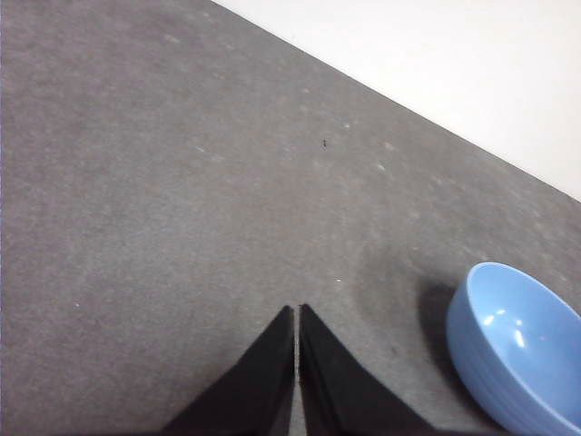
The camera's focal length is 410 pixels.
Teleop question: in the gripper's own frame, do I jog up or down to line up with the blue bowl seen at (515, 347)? down
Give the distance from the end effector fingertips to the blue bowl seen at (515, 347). 28.0 centimeters
